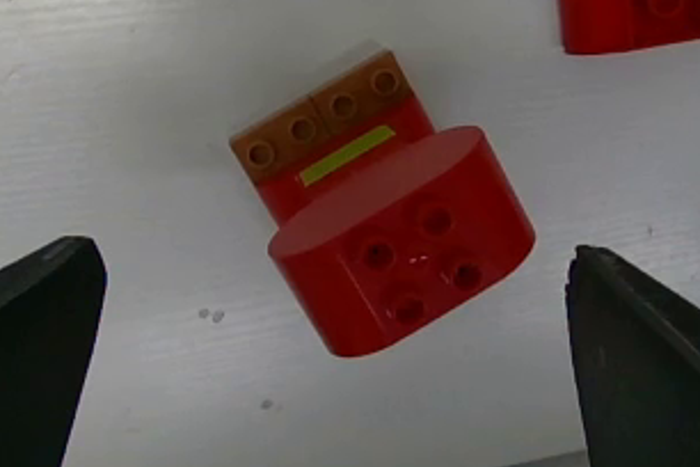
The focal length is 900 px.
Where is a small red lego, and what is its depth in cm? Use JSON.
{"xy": [401, 220], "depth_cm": 21.3}
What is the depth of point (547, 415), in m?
0.351
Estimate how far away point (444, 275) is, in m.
0.216
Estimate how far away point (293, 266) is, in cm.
22.0
